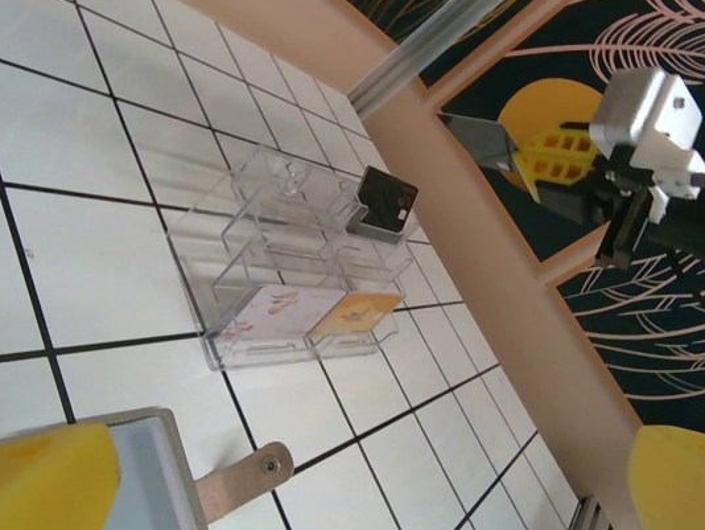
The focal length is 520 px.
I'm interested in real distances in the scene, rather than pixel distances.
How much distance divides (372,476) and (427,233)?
0.535 metres

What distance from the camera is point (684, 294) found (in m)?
0.673

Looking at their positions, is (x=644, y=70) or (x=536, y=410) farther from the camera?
(x=536, y=410)

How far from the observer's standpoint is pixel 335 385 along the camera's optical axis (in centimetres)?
40.8

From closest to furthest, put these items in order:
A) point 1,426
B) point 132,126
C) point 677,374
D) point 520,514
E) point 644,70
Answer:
point 1,426
point 644,70
point 132,126
point 520,514
point 677,374

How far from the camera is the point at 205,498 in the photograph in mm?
266

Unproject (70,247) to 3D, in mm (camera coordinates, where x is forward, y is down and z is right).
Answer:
(291, -10, -156)

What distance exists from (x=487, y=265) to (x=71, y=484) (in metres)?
0.769

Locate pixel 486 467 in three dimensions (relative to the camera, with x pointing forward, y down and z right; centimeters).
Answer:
(52.5, 20.4, 13.6)

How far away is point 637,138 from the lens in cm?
25.3

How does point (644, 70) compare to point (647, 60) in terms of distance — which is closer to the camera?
point (644, 70)

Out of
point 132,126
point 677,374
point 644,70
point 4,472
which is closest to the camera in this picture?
point 4,472

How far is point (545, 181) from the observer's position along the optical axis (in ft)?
1.118

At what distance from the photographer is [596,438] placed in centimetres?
71.9

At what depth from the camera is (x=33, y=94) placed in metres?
0.332

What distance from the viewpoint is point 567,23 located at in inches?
30.05

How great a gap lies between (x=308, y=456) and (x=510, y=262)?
53.9 cm

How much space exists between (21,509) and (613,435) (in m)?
0.782

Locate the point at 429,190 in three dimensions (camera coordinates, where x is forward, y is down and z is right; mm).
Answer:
(865, -123, 129)

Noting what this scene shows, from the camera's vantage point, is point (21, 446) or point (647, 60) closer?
point (21, 446)

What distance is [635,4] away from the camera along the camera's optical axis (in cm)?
71.5

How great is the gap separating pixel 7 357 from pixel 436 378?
40.5cm

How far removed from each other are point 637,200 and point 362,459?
0.255m
